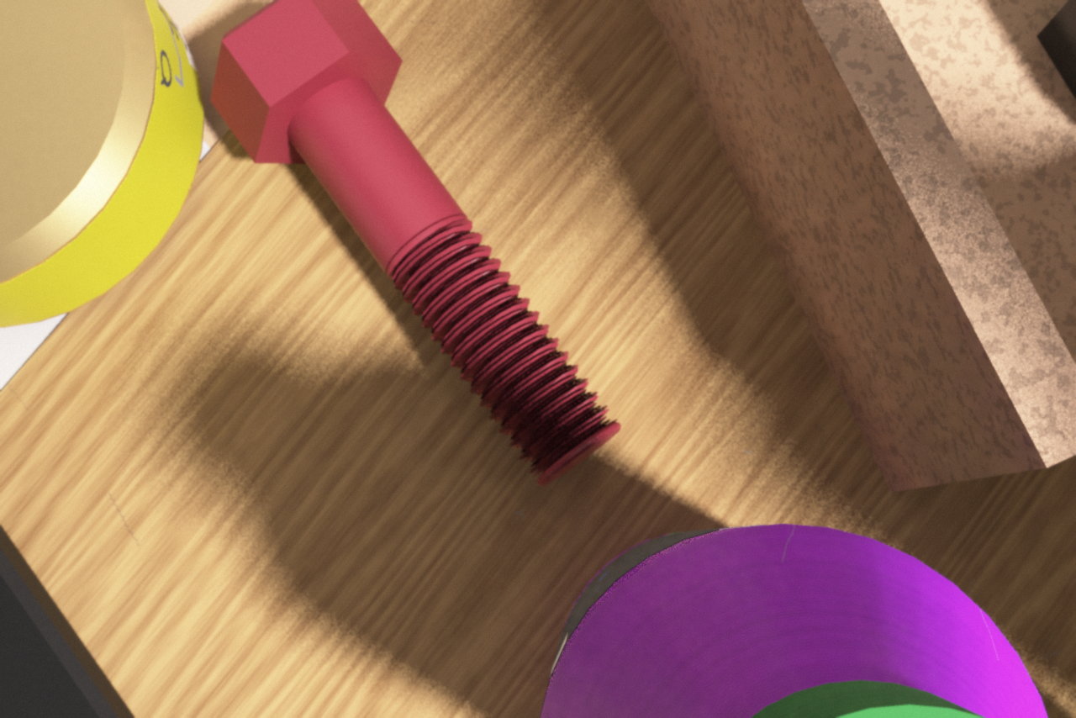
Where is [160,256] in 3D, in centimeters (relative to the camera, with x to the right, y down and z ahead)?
(-8.0, -2.2, 23.3)

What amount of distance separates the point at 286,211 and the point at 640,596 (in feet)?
0.479

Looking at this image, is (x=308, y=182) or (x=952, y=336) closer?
(x=952, y=336)

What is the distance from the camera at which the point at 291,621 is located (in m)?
0.219

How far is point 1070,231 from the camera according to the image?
222 mm

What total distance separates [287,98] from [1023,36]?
15.1 cm

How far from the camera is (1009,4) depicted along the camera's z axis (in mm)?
230

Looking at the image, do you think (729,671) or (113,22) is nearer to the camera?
(729,671)

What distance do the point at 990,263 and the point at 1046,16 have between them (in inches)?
4.31

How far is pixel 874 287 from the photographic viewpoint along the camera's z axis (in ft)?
0.581

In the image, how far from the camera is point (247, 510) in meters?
0.223

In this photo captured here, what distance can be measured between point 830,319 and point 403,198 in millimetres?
84

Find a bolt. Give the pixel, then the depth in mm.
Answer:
[403, 213], 205 mm

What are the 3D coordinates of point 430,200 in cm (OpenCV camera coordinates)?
(-2.0, -3.0, 20.7)

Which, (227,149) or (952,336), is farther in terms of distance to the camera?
(227,149)

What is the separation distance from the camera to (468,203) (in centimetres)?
23.2

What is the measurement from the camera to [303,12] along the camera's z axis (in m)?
0.207

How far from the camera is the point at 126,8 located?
0.205m
